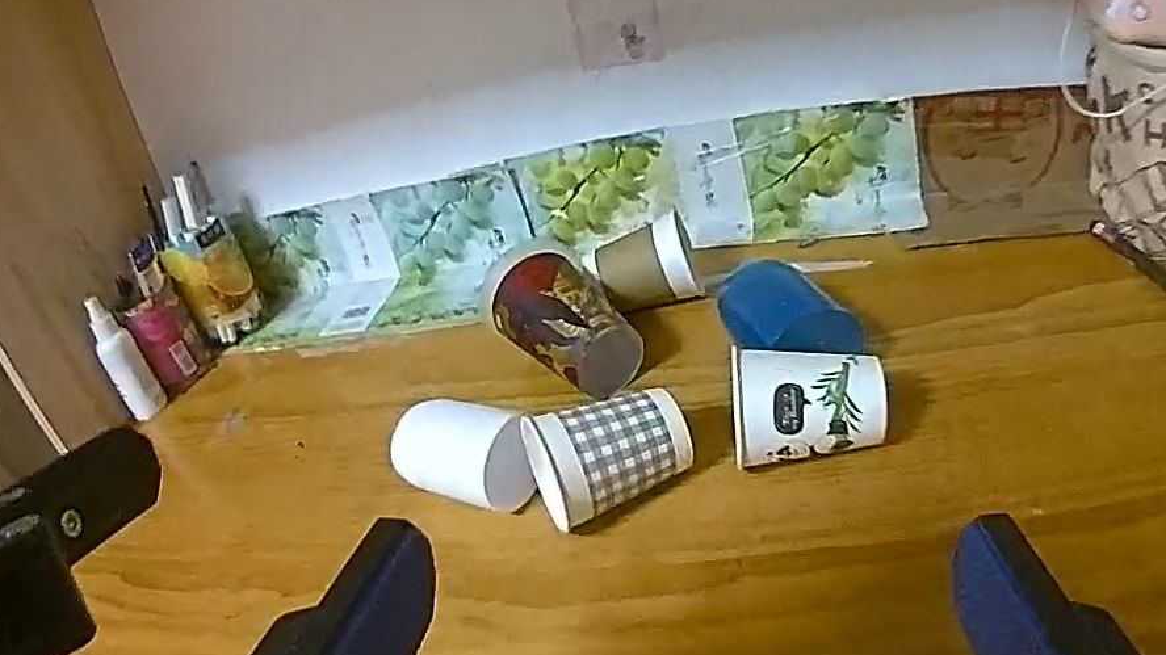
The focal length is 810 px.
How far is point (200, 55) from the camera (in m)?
0.672
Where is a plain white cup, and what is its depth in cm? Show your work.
Position in the image: (461, 452)
Endpoints: (454, 499), (478, 404)
Size in the image = sqrt((478 - 454)**2 + (499 - 404)**2) = 98 px
Physical size ~ 6.0 cm
Depth = focal length * physical size / size in the image = 810 * 6.0 / 98 = 49.6 cm
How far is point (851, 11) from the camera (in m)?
0.620
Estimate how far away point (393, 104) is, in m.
0.692
